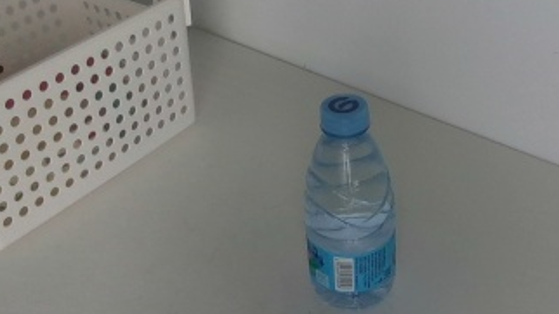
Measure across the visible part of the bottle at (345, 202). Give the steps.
True span ≈ 5.9 cm
Edges: (304, 202), (393, 202)
Span in the image = 393 − 304 = 89 px
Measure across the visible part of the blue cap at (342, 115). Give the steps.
True span ≈ 2.9 cm
Edges: (322, 115), (368, 115)
Span in the image = 368 − 322 = 46 px
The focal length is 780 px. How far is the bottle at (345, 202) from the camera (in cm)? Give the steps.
Depth = focal length × true span / span in the image = 780 × 5.9 / 89 = 51.7 cm
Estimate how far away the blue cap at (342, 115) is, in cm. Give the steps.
Depth = focal length × true span / span in the image = 780 × 2.9 / 46 = 49.2 cm
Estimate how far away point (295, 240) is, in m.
0.65
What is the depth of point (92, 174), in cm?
67.7
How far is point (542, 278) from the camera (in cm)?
60.1
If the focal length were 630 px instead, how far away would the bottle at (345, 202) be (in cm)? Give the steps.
Depth = focal length × true span / span in the image = 630 × 5.9 / 89 = 41.8 cm
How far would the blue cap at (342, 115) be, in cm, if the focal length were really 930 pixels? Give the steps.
Depth = focal length × true span / span in the image = 930 × 2.9 / 46 = 58.6 cm
